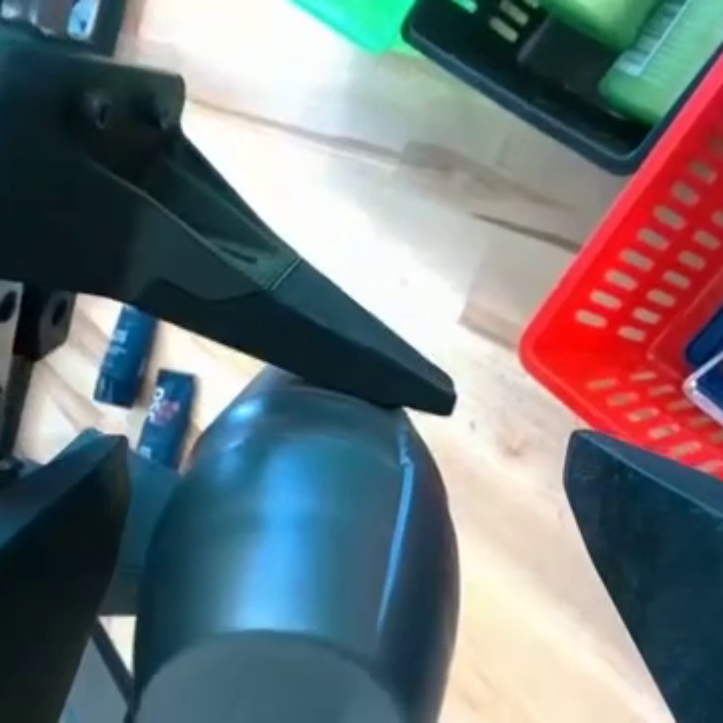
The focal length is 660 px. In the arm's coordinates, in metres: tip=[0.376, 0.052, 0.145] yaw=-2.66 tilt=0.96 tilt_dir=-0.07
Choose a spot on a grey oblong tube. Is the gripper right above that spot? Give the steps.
Grey oblong tube: pixel (298, 623)
Spot straight below the gripper: (366, 473)
Gap right in the picture ≈ 0.028 m (measured in the arm's xy plane; from this camera angle, the point appears left of the landing spot)
Gap up in the picture ≈ -0.010 m
Picture right, in the arm's axes = (cos(yaw), sin(yaw)) = (cos(-2.66), sin(-2.66)) = (-0.886, -0.463)
Picture up, in the arm's axes = (-sin(yaw), cos(yaw)) = (0.463, -0.886)
Move = gap right × picture right + gap up × picture up = 0.028 × (-0.886, -0.463) + (-0.010) × (0.463, -0.886) = (-0.029, -0.004) m
Goal = tip + move = (0.376, 0.052) + (-0.029, -0.004) = (0.347, 0.048) m
Distance to move = √((-0.029)² + (-0.004)²) = 0.029 m
Lined up (within 0.02 m)? 0.029 ≥ 0.02, so no
